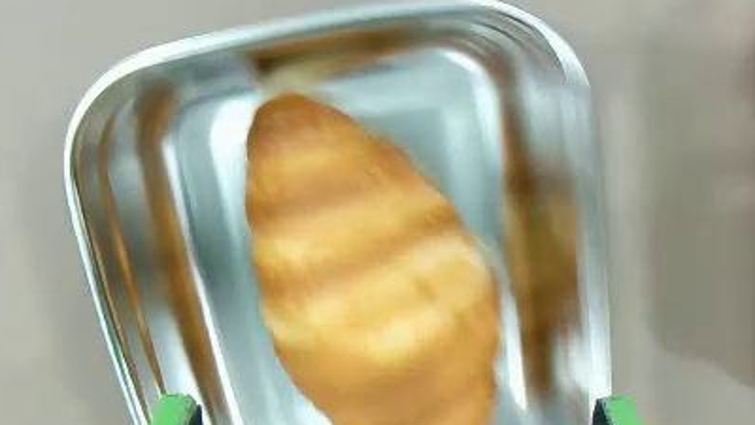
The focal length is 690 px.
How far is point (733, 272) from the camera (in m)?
0.233
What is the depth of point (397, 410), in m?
0.189
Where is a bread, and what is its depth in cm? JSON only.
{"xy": [380, 295], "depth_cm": 17.7}
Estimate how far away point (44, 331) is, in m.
0.222
